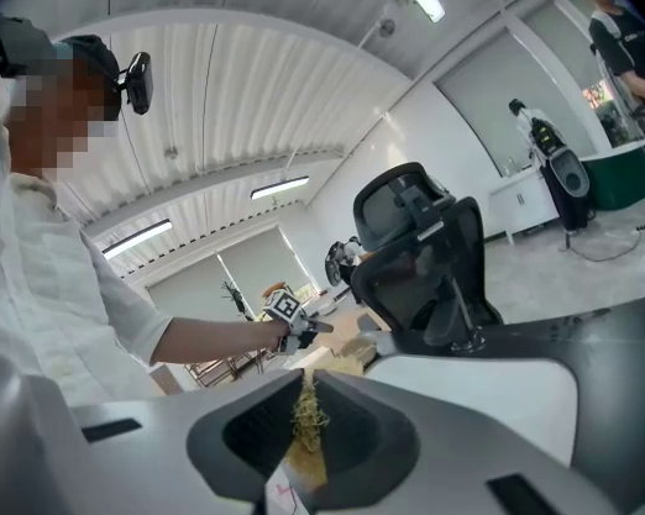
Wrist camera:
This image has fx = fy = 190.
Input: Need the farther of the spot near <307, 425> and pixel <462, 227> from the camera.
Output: Pixel <462, 227> sits farther back.
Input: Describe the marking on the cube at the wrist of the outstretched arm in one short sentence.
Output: It has a black-and-white square marker pattern, like a fiducial tag.
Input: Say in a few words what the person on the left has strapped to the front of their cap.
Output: a black camera-like device
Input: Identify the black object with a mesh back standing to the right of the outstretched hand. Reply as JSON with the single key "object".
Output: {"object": "office chair"}
